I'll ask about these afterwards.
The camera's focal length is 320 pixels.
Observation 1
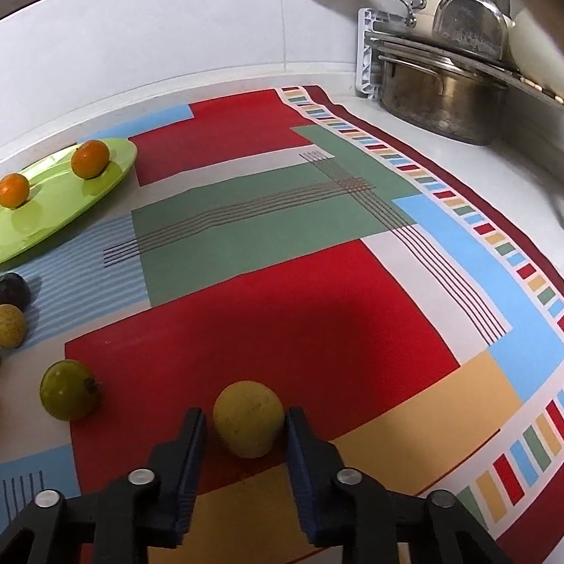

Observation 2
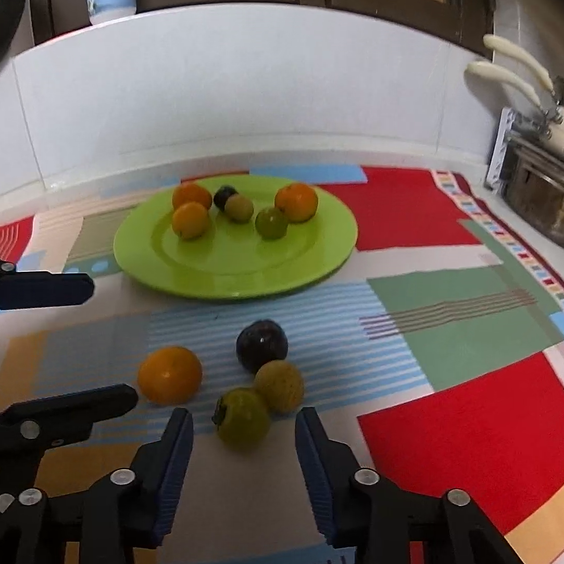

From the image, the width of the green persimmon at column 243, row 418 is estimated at 1 inch.
